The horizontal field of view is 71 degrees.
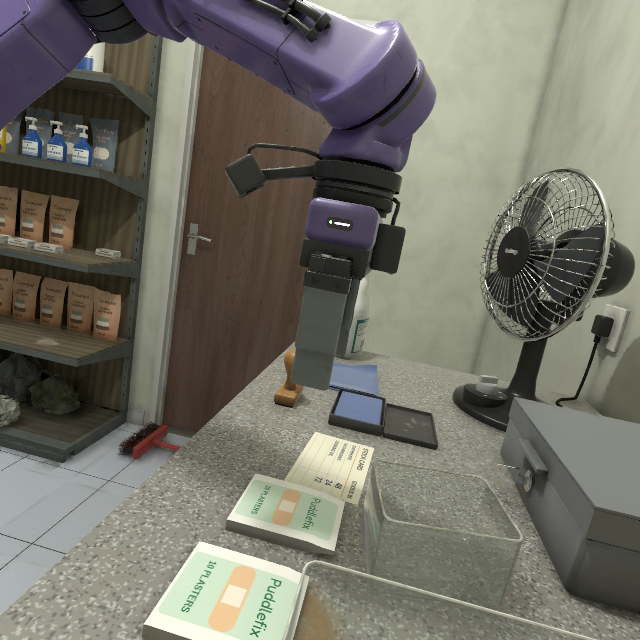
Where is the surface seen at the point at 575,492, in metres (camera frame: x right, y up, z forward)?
(0.213, -0.144, 0.372)

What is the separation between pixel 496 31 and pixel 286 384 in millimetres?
1830

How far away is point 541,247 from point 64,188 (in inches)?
88.73

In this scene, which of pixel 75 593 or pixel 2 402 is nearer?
pixel 75 593

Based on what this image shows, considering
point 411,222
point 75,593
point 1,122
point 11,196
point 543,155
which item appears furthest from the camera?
point 11,196

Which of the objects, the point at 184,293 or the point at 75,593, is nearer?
the point at 75,593

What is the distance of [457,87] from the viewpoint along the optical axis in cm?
182.4

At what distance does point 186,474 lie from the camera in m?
0.42

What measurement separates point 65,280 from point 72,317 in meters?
0.22

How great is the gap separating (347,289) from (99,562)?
0.832 feet

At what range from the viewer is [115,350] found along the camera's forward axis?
83.62 inches

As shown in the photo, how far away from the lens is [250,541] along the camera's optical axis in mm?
353

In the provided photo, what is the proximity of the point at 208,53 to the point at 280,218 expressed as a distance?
2.642 feet

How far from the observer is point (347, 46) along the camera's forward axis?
315 mm

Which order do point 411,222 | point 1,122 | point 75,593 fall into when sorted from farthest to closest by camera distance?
point 411,222
point 1,122
point 75,593

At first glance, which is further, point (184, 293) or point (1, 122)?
point (184, 293)

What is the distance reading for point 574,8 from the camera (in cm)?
160.7

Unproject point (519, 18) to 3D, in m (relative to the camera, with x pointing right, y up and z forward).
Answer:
(0.780, 1.179, 1.745)

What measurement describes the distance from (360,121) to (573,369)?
0.92 metres

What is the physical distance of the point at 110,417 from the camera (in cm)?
225.2

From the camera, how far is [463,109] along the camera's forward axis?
1833 millimetres

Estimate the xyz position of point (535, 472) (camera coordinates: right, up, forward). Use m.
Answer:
(0.223, -0.158, 0.461)

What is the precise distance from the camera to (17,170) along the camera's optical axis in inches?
87.07
